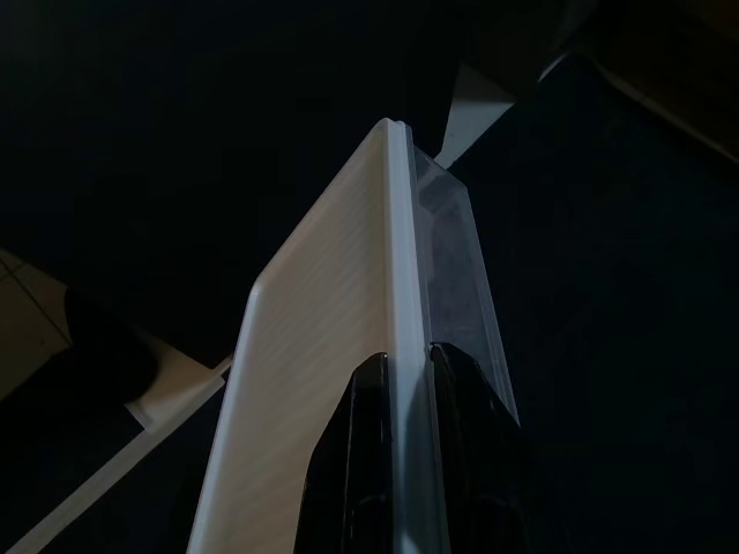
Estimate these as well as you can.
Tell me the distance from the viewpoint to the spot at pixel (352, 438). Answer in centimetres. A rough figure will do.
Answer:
8
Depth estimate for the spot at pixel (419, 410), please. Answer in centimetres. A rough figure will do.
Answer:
10
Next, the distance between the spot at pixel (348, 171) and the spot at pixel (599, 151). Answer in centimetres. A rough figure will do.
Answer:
77
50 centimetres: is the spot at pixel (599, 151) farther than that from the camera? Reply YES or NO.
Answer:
YES.
